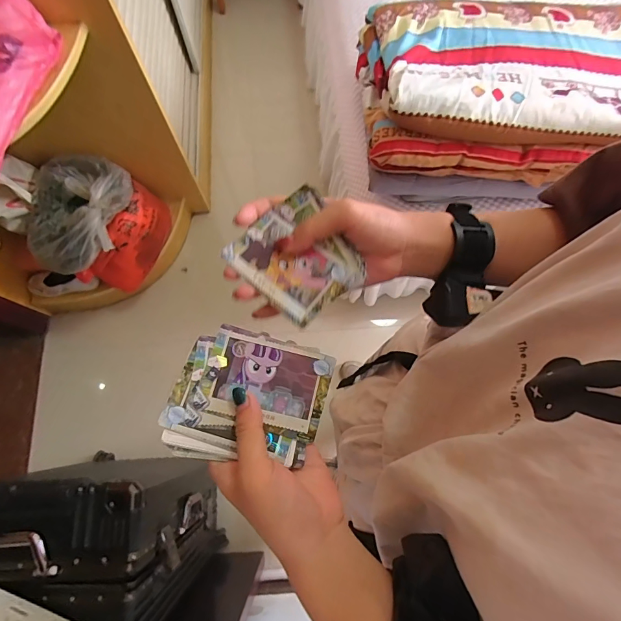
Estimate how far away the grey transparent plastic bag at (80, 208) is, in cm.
105.3
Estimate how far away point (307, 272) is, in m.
0.285
